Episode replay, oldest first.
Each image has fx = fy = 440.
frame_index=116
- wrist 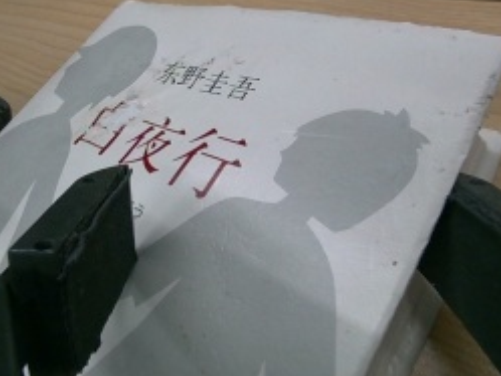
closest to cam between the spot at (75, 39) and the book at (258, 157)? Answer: The book at (258, 157) is in front.
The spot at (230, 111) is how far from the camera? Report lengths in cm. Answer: I'd estimate 10.7 cm.
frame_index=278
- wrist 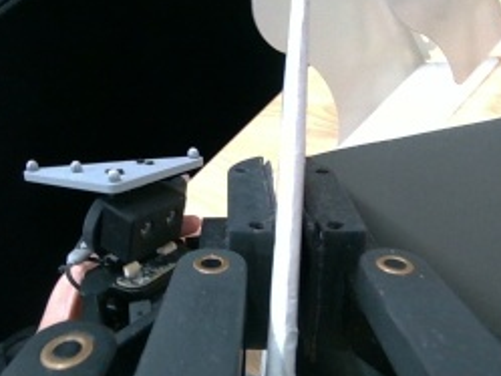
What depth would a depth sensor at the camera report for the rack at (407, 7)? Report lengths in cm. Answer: Looks like 30.1 cm.
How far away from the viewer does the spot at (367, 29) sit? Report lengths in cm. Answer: About 40.3 cm.
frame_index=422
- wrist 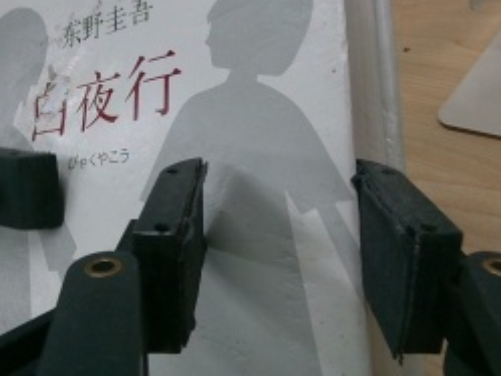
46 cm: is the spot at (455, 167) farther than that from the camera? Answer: Nope.
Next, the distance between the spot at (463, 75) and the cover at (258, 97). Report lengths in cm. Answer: Around 17.9 cm.
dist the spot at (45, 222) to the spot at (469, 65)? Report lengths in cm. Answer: It's about 22.8 cm.
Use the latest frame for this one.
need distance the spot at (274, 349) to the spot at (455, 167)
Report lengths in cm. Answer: Looks like 14.6 cm.
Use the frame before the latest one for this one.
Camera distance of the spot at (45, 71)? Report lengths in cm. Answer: 102.1 cm or so.
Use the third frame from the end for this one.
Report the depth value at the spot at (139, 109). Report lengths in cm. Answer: Approximately 12.8 cm.
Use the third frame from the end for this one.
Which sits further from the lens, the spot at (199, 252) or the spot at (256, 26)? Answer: I think the spot at (256, 26).
